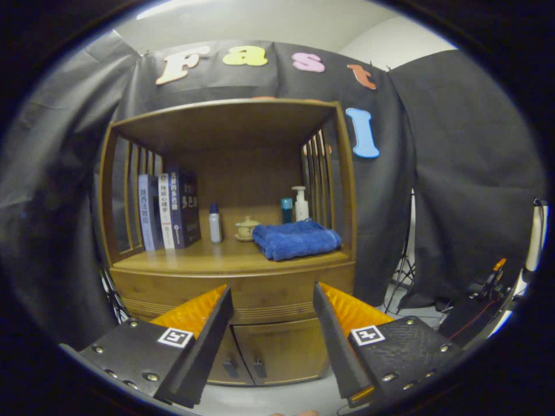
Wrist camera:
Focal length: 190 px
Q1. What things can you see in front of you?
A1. I can see a wooden cabinet holding books, bottles, a small lidded pot and a blue towel, with dark curtains and colourful letters behind it.

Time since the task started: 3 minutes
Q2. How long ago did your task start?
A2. The task started 3 minutes ago.

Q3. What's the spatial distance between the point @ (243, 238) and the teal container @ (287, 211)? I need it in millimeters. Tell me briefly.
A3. approx 173 millimeters

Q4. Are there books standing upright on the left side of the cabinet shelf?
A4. Yes, several books are standing upright there.

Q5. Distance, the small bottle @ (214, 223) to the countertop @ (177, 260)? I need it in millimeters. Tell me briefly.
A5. Looks like 206 millimeters.

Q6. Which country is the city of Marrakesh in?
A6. Morocco

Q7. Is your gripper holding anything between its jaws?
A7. No, the jaws are apart with nothing held between them.

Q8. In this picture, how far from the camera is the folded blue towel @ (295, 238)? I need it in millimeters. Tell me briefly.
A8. Somewhere near 380 millimeters.

